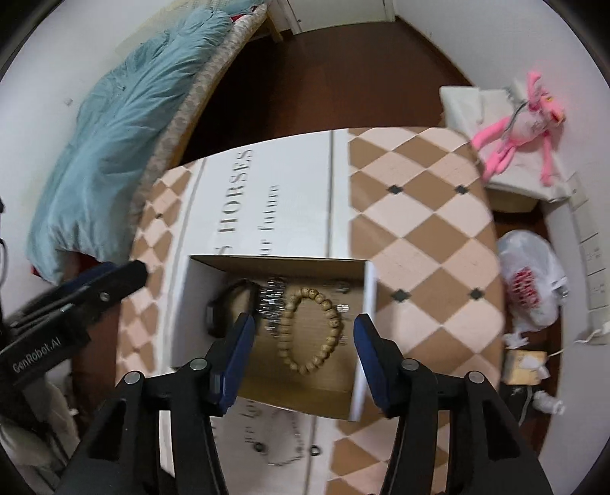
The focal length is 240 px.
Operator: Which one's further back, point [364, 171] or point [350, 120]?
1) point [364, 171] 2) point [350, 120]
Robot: 2
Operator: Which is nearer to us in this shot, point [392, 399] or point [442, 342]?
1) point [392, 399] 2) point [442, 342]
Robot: 1
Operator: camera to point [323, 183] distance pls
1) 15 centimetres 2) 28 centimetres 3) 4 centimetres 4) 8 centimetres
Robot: 2
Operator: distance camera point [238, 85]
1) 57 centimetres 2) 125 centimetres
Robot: 2
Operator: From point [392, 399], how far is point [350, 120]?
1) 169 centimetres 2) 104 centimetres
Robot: 2
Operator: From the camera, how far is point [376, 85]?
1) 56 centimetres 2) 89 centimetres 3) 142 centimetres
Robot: 2
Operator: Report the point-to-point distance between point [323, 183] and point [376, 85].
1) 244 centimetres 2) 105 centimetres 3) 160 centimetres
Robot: 2
